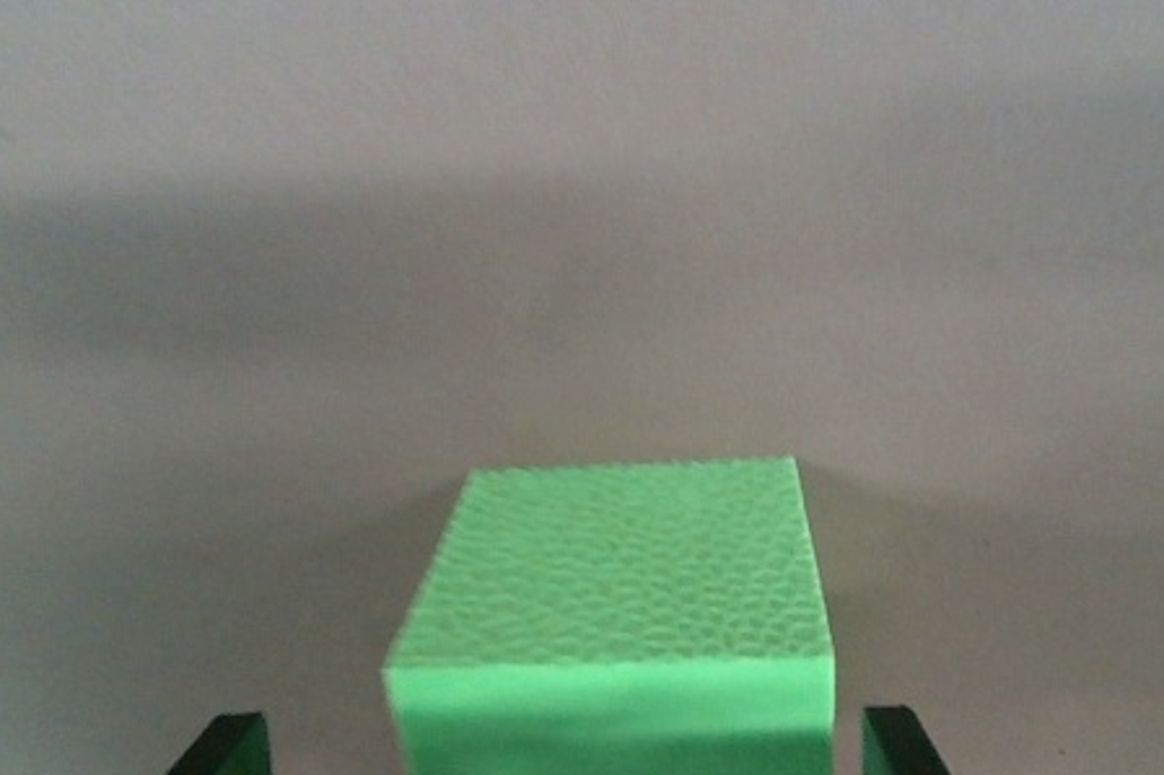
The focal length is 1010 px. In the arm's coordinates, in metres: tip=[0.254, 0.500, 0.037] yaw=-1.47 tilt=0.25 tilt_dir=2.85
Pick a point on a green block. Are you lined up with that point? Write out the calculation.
Green block: at (615, 729)
Going straight down, the gripper lands at: (569, 724)
Gap right in the image ≈ 0.010 m
Gap up in the image ≈ 0.021 m
Image right, in the arm's axes = (cos(yaw), sin(yaw)) = (cos(-1.47), sin(-1.47)) = (0.101, -0.995)
Image up, in the arm's axes = (-sin(yaw), cos(yaw)) = (0.995, 0.101)
Move = gap right · image right + gap up · image up = 0.010 · (0.101, -0.995) + 0.021 · (0.995, 0.101) = (0.022, -0.008) m
New position = tip + move = (0.254, 0.500) + (0.022, -0.008) = (0.276, 0.492) m
Distance to move = √(0.022² + (-0.008)²) = 0.023 m
Lined up (within 0.02 m)? 0.023 ≥ 0.02, so no
